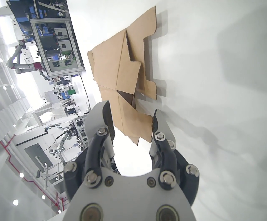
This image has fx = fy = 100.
Compared with point (49,62), is point (159,26) closer to the camera? Write 1 for yes and 0 for no.
1
Can you tell me whether the carton at pixel (116,68) or point (40,151) is closer to the camera?
carton at pixel (116,68)
Distance from the carton at pixel (116,68) to point (123,104), in millimetres? No need to be exact. Leave out the unit.
52
